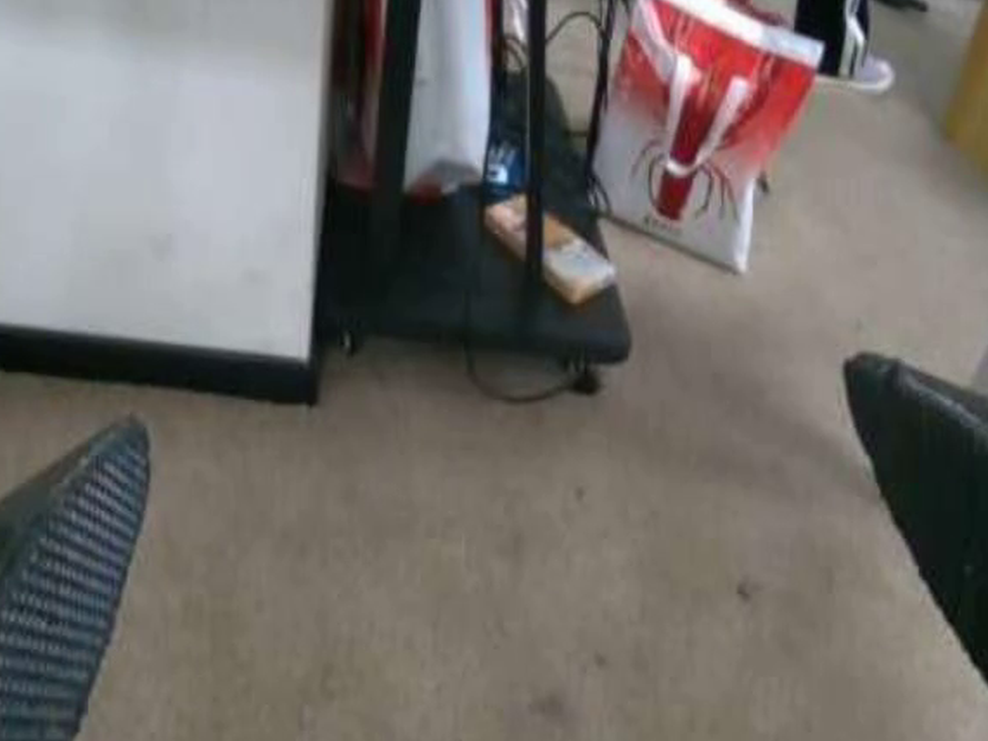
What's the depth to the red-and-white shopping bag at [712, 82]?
1.27 metres

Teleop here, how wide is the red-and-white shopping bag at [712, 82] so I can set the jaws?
0.26 metres

